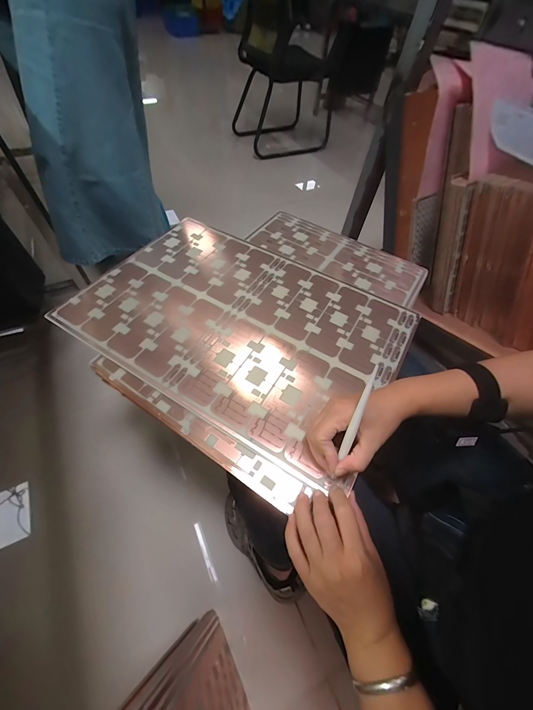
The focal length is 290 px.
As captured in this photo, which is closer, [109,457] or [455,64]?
[455,64]

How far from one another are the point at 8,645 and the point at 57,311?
0.64 meters

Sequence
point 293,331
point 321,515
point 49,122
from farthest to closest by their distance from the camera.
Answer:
1. point 49,122
2. point 293,331
3. point 321,515

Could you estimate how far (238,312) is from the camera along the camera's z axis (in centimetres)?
46.9

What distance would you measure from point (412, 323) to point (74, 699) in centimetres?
95.7

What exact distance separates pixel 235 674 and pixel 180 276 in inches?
29.54

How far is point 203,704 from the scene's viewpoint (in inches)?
15.36

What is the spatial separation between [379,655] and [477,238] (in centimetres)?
72.6

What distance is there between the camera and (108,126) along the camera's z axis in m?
0.61

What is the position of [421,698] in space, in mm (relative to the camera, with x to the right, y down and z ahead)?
(127, 282, 234)

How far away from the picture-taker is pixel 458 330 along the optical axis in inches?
27.33

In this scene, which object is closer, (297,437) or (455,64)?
(297,437)

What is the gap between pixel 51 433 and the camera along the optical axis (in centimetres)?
81.6

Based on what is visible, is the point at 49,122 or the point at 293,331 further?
the point at 49,122

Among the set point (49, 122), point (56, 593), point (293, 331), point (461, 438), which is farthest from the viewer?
point (56, 593)

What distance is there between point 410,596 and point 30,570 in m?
0.77

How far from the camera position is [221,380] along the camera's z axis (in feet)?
1.31

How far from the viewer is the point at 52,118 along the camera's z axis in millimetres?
552

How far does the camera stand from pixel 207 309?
47.1cm

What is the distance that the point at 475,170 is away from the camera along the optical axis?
0.60 m

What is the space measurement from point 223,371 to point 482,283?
2.073 ft

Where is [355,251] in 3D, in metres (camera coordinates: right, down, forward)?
(0.182, -0.211, 0.584)

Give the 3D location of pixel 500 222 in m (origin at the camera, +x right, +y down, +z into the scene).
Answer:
(0.469, -0.266, 0.571)
